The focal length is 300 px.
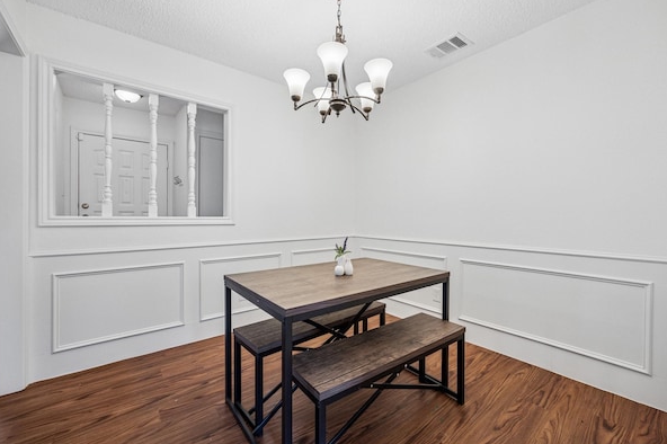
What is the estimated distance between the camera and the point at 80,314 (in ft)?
7.48

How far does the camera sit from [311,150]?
11.9ft

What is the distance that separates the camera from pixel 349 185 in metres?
4.01

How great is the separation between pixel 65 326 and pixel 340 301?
2186 mm

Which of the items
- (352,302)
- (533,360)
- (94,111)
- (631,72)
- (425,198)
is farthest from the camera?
(94,111)

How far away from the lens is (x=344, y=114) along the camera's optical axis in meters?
3.92

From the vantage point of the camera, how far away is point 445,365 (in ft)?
6.66

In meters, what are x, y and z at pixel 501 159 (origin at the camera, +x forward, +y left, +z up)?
(2.59, -1.47, 0.55)

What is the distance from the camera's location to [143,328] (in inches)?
101

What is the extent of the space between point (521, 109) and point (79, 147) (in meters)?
5.05

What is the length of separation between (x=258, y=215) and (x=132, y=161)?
2.41 metres

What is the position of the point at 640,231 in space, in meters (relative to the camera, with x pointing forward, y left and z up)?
(1.93, -1.98, -0.06)

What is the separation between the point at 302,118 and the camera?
3515 mm

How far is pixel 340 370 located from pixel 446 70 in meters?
2.91

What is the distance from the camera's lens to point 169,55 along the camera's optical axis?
2628mm

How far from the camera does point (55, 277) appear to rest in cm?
217

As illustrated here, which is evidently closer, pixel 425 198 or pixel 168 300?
pixel 168 300

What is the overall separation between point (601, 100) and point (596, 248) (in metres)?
1.03

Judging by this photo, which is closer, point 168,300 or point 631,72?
point 631,72

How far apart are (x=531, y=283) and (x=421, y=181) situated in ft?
4.55

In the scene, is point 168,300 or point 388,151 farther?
point 388,151

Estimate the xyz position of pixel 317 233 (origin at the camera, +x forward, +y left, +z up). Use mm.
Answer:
(3690, 204, -142)

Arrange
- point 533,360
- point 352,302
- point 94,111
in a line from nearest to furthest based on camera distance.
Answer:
point 352,302 < point 533,360 < point 94,111
